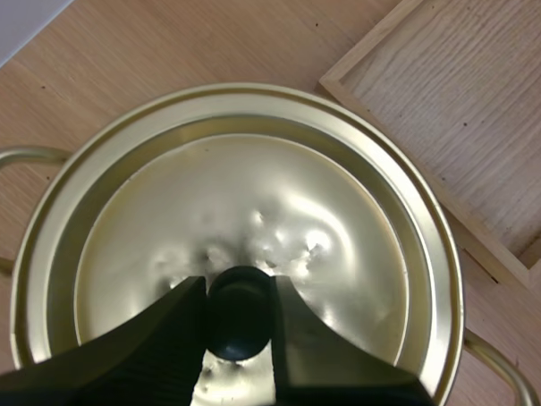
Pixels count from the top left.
<question>Find the depth of pixel 18,173. Answer in centimetres. Leave out the unit.</question>
<answer>20.9</answer>
<question>So how far away from us is pixel 100,116 in this picture (centimetres)? Leave out the unit.</question>
<answer>21.1</answer>
<question>What's the camera's distance to pixel 382,277 (centimetres)? Leave out the unit.</question>
<answer>14.0</answer>
<question>I want to know how far pixel 200,321 is from the camera. Answer in centimetres. Leave out the unit.</question>
<answer>11.4</answer>
<question>How far is pixel 378,335 from me, looking through this camera (centimetres)? Leave out the unit.</question>
<answer>13.9</answer>
<question>In this picture, how far from the camera is pixel 464,140 (centimetres)? Leave out the unit.</question>
<answer>20.2</answer>
